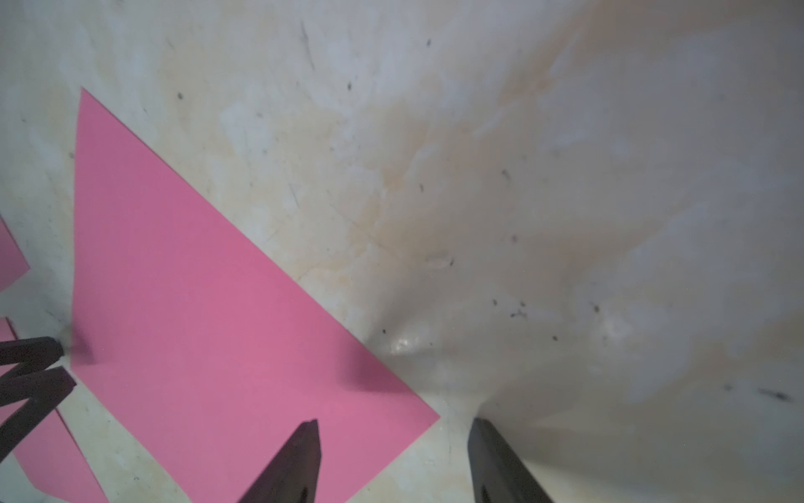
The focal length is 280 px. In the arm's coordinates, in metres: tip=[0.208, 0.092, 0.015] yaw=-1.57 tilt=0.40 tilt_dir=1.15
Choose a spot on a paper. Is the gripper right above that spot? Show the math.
Paper: at (210, 355)
Spot straight below the gripper: (406, 407)
Gap right in the image ~ -0.100 m
Gap up in the image ~ -0.003 m
Image right, in the arm's axes = (cos(yaw), sin(yaw)) = (cos(-1.57), sin(-1.57)) = (0.001, -1.000)
Image up, in the arm's axes = (-sin(yaw), cos(yaw)) = (1.000, 0.001)
Move = gap right * image right + gap up * image up = -0.100 * (0.001, -1.000) + (-0.003) * (1.000, 0.001) = (-0.003, 0.100) m
New position = tip + move = (0.208, 0.092) + (-0.003, 0.100) = (0.205, 0.192) m
Distance to move = sqrt((-0.003)**2 + 0.100**2) = 0.100 m
Lined up (within 0.02 m)? 0.100 >= 0.02, so no
